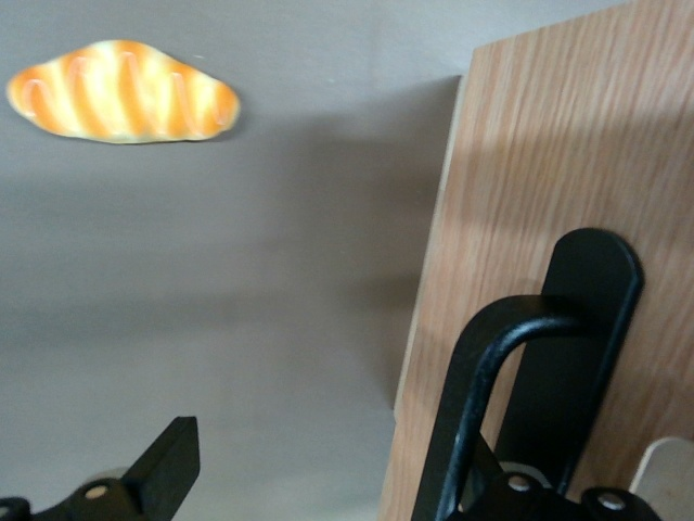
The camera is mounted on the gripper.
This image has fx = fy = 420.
Tell me the distance from the camera to point (622, 439). Report lengths in centimeters. Answer in JSON. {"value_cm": 12.8}
What's the distance to the striped orange bread roll @ (123, 91) from the camera position in centimeters? Answer in JSON. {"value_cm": 26.1}
Estimate the camera's range to point (448, 494). Report lengths in centimeters. Answer in JSON. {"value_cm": 13.4}
